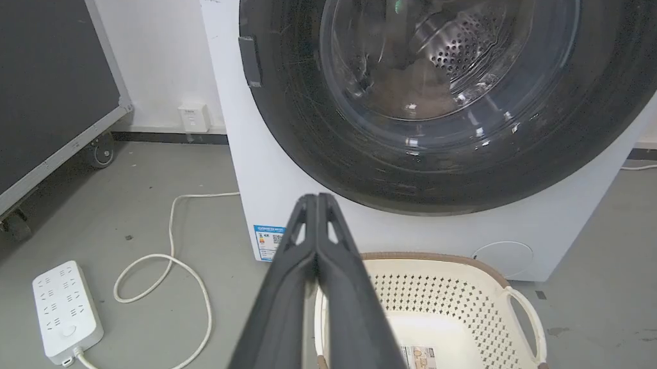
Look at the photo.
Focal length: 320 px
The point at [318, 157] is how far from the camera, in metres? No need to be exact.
0.47 metres

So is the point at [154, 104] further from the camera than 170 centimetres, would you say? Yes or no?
no

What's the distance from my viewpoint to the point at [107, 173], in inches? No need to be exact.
42 inches

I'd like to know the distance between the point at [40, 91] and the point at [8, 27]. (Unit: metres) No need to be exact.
0.16 metres

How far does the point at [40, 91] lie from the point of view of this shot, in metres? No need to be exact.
0.77 metres

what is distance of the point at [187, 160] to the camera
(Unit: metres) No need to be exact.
1.11 metres

